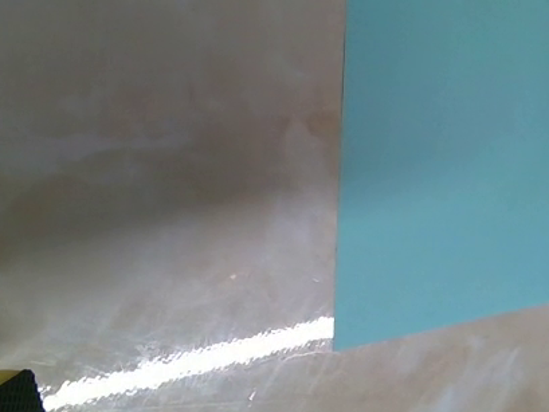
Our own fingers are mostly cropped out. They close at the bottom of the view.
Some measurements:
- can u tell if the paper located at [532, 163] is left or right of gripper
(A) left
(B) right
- (B)
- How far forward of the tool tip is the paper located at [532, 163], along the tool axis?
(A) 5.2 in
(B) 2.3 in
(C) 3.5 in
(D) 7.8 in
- (C)
